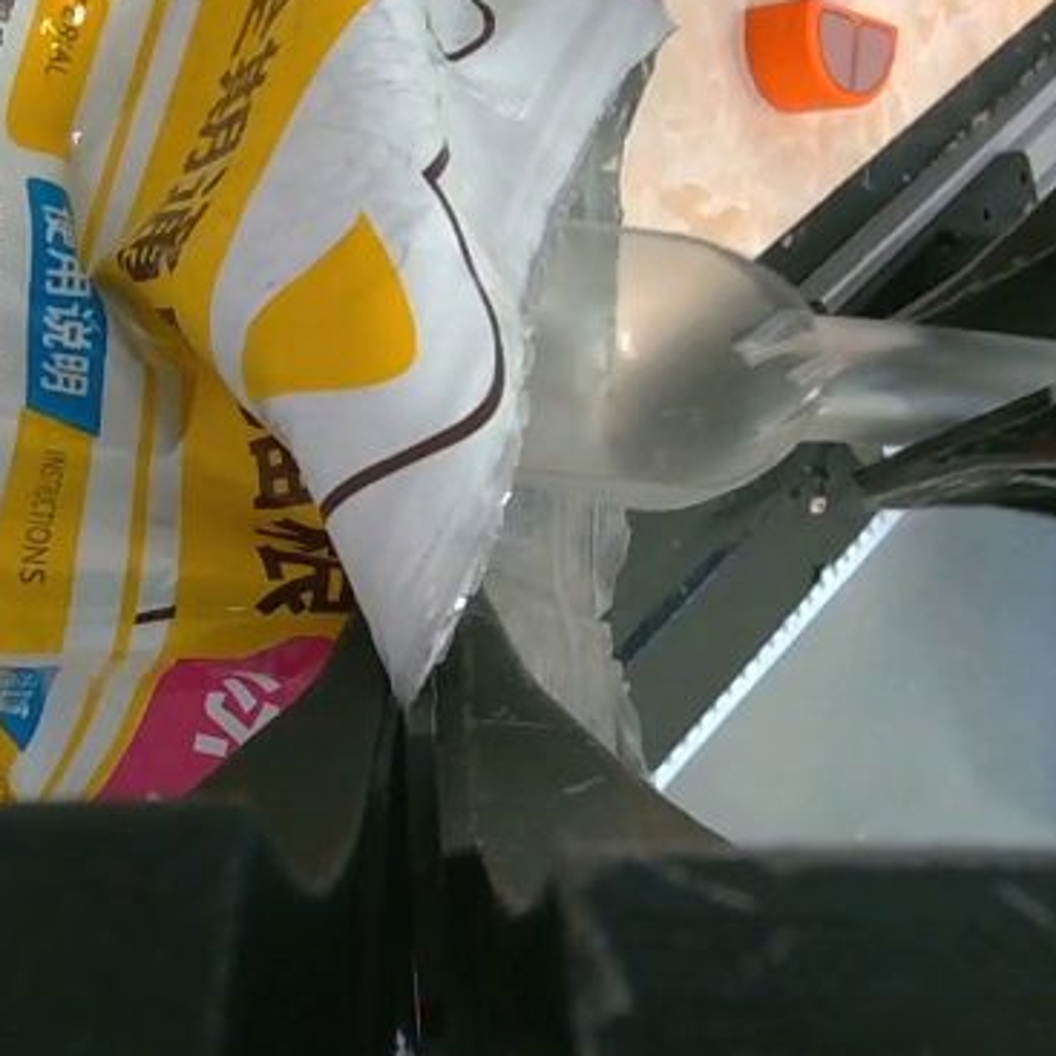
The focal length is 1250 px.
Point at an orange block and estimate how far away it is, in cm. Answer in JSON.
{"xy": [818, 47], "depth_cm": 49.7}
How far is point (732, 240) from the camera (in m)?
0.524
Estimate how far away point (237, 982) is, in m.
0.034
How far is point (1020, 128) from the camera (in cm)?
65.0
